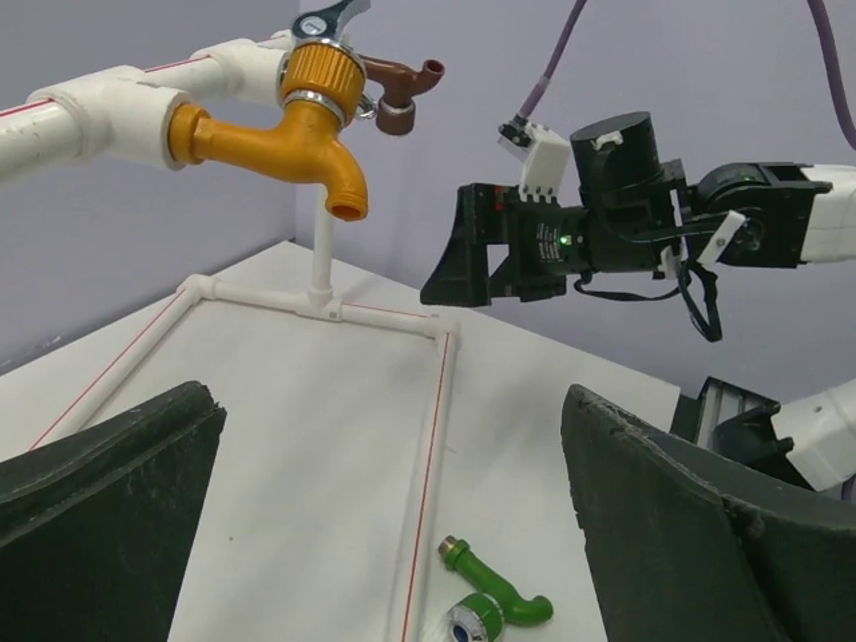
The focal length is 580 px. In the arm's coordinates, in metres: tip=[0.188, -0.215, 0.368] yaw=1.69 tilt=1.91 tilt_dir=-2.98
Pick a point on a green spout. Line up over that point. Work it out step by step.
Green spout: at (524, 611)
Going straight down, the gripper lands: below the picture
Error right in the picture ≈ 0.136 m
Error up in the picture ≈ 0.163 m
Picture right, in the arm's axes = (cos(yaw), sin(yaw)) = (cos(1.69), sin(1.69)) = (-0.119, 0.993)
Picture up, in the arm's axes = (-sin(yaw), cos(yaw)) = (-0.993, -0.119)
Move = error right * picture right + error up * picture up = 0.136 * (-0.119, 0.993) + 0.163 * (-0.993, -0.119) = (-0.178, 0.116) m
Target = tip + move = (0.188, -0.215) + (-0.178, 0.116) = (0.010, -0.099) m
Length of the move = sqrt((-0.178)^2 + 0.116^2) = 0.212 m
Lined up to begin with (within 0.02 m)? 0.212 >= 0.02, so no
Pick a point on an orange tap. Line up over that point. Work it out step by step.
Orange tap: at (296, 153)
Going straight down, the gripper lands: below the picture
Error right in the picture ≈ -0.050 m
Error up in the picture ≈ 0.149 m
Picture right, in the arm's axes = (cos(yaw), sin(yaw)) = (cos(1.69), sin(1.69)) = (-0.119, 0.993)
Picture up, in the arm's axes = (-sin(yaw), cos(yaw)) = (-0.993, -0.119)
Move = error right * picture right + error up * picture up = -0.050 * (-0.119, 0.993) + 0.149 * (-0.993, -0.119) = (-0.142, -0.067) m
Target = tip + move = (0.188, -0.215) + (-0.142, -0.067) = (0.046, -0.282) m
Length of the move = sqrt((-0.142)^2 + (-0.067)^2) = 0.157 m
Lined up to begin with (within 0.02 m)? 0.157 >= 0.02, so no
